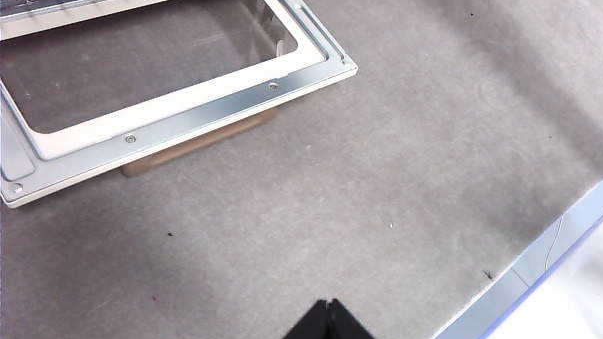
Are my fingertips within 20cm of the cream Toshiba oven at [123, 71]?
Nope.
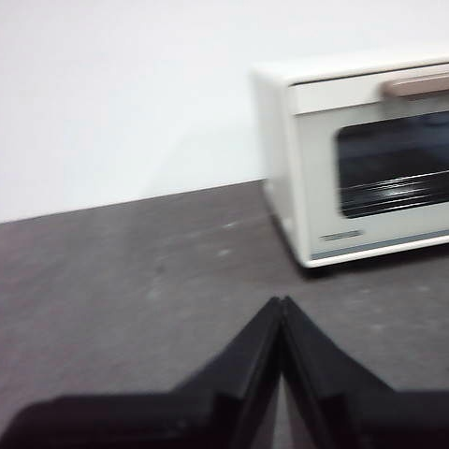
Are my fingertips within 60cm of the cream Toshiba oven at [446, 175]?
Yep.
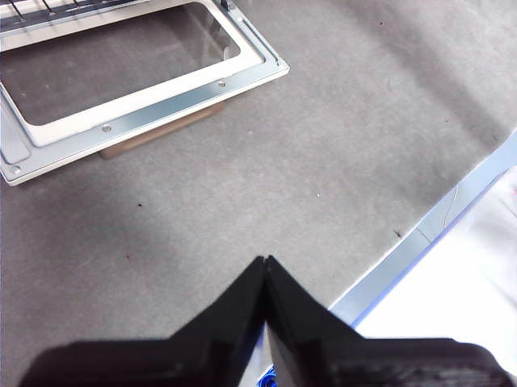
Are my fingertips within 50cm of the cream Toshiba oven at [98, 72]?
Yep.
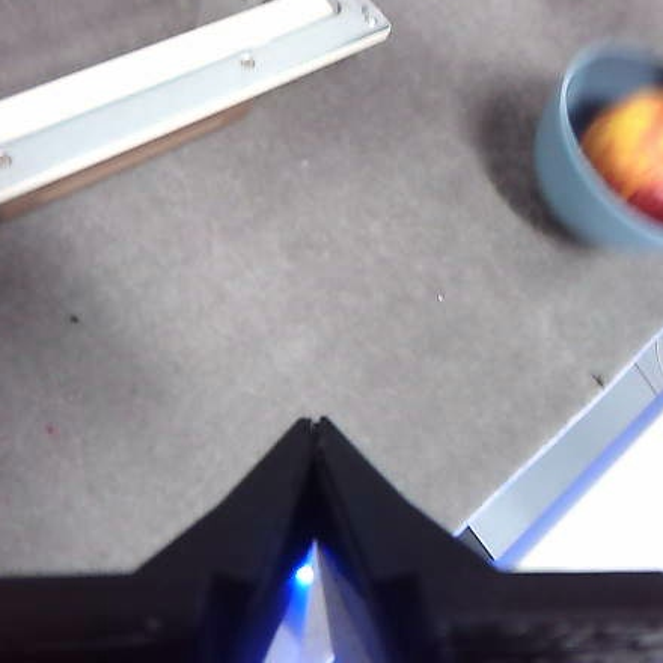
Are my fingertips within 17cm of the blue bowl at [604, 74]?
Nope.
